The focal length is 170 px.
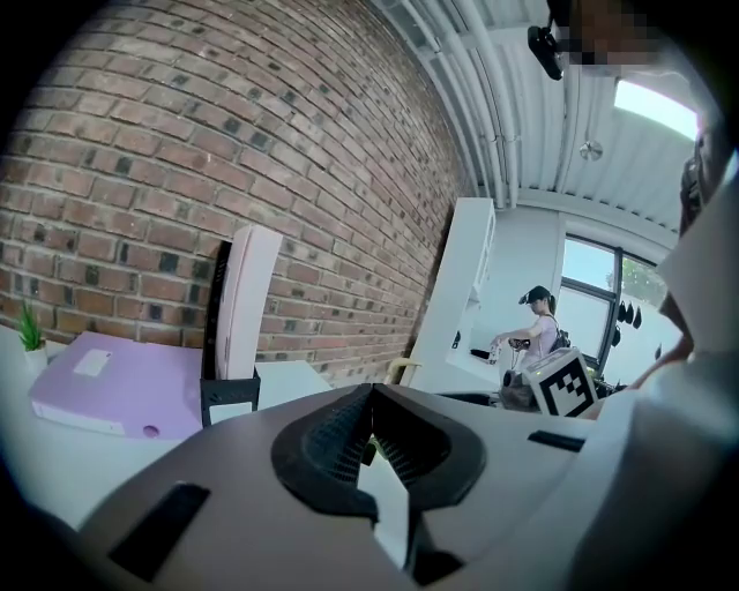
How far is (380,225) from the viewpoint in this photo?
71.0 cm

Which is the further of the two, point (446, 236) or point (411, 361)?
point (446, 236)

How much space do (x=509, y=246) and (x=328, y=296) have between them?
2146 mm

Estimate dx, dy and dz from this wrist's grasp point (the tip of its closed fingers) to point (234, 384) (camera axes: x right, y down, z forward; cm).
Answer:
(-19.3, 7.1, 7.8)

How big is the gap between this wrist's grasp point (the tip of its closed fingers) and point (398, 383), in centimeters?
131.0

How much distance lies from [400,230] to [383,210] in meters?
0.152

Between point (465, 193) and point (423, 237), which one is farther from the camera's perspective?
point (465, 193)

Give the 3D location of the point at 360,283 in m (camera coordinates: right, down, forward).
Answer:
(-0.038, -0.048, 0.715)

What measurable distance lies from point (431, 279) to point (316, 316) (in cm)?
93.0

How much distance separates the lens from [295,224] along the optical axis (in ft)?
1.491

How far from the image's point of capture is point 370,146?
55.0 centimetres

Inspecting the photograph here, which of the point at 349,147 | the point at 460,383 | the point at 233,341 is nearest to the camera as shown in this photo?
the point at 233,341

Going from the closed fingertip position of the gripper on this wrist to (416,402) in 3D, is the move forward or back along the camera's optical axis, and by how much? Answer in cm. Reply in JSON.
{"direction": "back", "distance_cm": 2.9}

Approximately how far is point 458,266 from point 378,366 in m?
0.827

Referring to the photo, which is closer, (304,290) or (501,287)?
(304,290)

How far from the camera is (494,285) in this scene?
1.707m

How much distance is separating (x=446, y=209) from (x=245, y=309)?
1.389 metres

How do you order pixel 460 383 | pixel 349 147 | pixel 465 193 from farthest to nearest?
pixel 465 193
pixel 460 383
pixel 349 147

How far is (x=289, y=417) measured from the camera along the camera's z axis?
0.064 metres

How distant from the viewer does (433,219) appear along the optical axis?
1053 millimetres

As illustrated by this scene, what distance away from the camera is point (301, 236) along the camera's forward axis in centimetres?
48.0

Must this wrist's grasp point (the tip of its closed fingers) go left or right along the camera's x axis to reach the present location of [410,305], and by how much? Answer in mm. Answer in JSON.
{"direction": "right", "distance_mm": 251}

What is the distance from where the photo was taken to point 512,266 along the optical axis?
5.358 feet

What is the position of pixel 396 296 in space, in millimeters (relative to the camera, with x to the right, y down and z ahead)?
(146, 7, 945)

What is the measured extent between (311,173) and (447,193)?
43.13 inches

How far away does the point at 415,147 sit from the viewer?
0.736 meters

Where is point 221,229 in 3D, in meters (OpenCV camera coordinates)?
(-0.348, -0.154, 0.320)
